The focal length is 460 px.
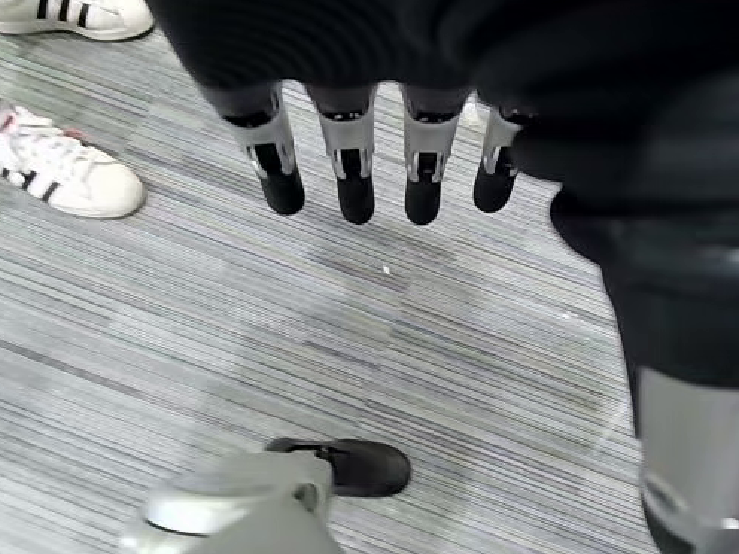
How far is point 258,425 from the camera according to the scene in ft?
1.929

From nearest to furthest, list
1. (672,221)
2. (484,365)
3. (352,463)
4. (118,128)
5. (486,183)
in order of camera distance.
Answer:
(672,221), (486,183), (352,463), (484,365), (118,128)

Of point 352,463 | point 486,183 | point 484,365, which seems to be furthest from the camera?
point 484,365

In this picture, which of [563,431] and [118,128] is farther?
[118,128]

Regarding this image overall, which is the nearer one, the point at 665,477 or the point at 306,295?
the point at 665,477

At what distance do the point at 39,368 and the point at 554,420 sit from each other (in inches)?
25.88

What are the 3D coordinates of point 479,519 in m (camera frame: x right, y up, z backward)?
(0.137, -0.304, -0.548)

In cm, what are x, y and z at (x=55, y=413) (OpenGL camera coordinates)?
(-37.6, -16.7, -59.4)

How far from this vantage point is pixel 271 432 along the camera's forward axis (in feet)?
1.919

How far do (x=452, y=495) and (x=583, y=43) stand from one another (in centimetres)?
60.0

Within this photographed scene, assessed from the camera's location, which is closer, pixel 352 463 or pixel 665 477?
pixel 665 477

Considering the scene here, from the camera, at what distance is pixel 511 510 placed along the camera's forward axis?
55.1 cm

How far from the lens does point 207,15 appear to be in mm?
72

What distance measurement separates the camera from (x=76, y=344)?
622 millimetres

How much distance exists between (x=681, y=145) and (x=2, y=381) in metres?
0.750

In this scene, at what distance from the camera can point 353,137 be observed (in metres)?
0.165

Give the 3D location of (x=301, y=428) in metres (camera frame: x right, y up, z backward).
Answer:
(-0.085, -0.192, -0.586)

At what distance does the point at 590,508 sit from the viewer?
55.1 centimetres

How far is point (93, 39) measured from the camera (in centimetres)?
78.2

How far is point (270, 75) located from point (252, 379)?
56.3cm

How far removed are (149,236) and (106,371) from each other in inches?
7.33

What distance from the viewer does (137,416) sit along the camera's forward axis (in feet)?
1.945

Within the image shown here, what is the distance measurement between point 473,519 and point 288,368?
0.996 feet
